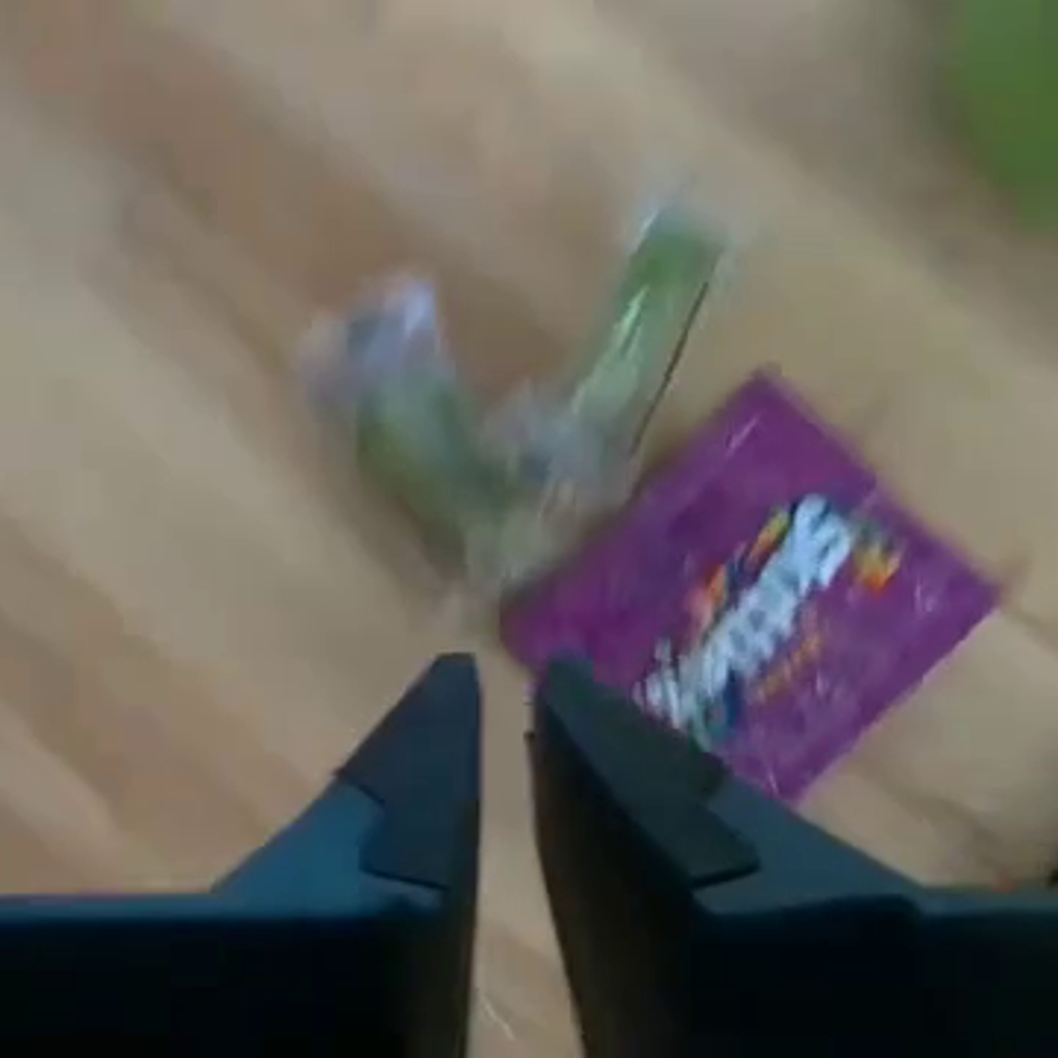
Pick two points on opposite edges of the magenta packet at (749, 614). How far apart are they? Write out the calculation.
True size ≈ 7.1 cm
Edges: (636, 497), (863, 731)
Apparent size = √((863 − 636)² + (731 − 497)²) = 326 px
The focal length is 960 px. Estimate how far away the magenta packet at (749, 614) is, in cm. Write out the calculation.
Depth = focal length × true size / apparent size = 960 × 7.1 / 326 = 20.9 cm
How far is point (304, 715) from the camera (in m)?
0.216
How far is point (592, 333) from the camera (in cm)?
21.1
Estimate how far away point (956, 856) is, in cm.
21.0
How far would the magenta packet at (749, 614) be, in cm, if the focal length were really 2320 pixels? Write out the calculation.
Depth = focal length × true size / apparent size = 2320 × 7.1 / 326 = 50.5 cm
